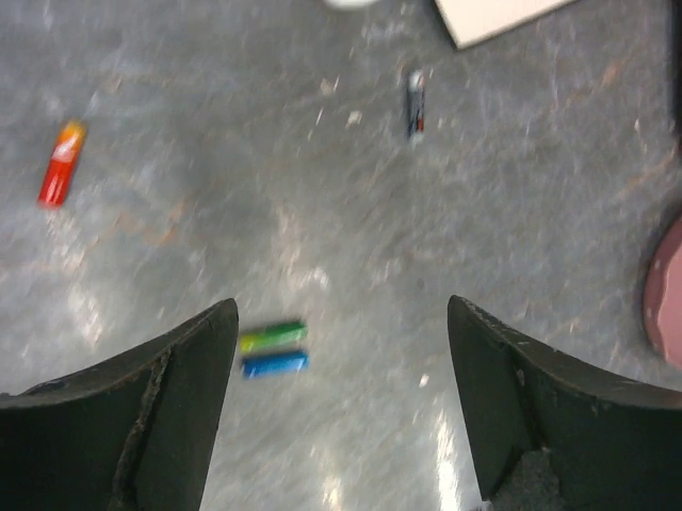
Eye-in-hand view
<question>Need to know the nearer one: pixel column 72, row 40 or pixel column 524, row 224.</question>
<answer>Pixel column 72, row 40.</answer>
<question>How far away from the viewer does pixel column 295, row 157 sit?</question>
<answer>Approximately 255 millimetres.</answer>
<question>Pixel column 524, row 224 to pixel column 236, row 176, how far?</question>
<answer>Approximately 227 millimetres.</answer>
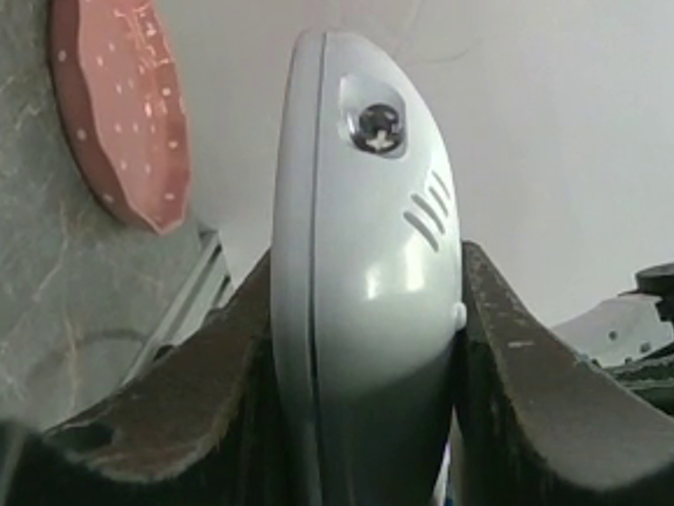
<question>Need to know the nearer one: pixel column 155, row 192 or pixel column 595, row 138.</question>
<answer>Pixel column 155, row 192.</answer>
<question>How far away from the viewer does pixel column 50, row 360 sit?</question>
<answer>Approximately 480 millimetres.</answer>
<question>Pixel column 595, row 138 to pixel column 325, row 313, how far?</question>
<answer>Approximately 748 millimetres.</answer>
